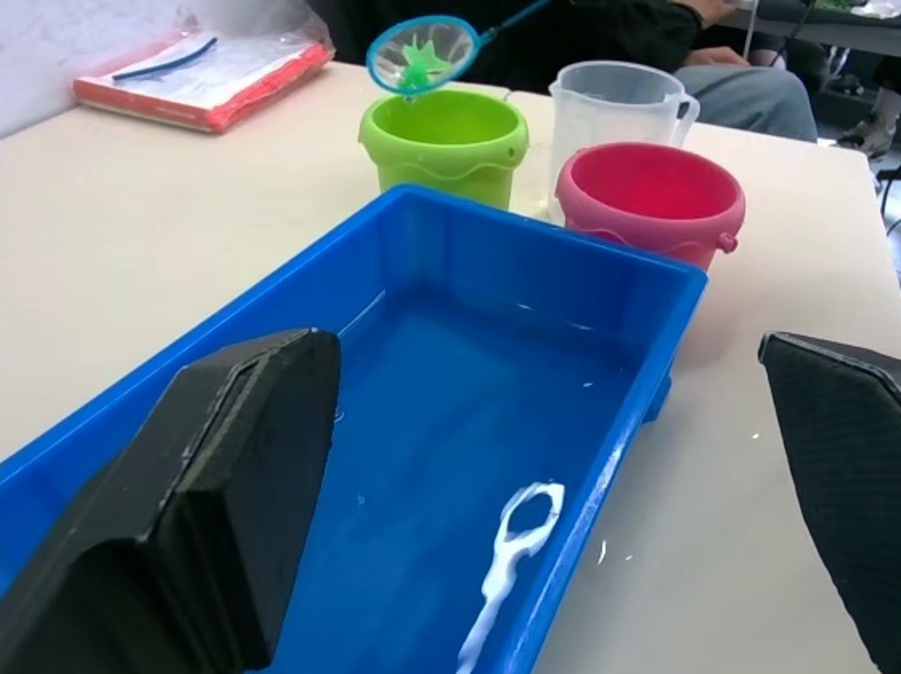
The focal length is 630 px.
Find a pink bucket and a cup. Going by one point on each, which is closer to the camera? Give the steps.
Pink bucket: at (659, 199), depth: about 43.7 cm
Cup: at (429, 129), depth: about 49.3 cm
Compare the depths: 43.7 < 49.3
Closer: pink bucket
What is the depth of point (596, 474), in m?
0.233
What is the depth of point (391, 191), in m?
0.381
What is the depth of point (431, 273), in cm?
39.4
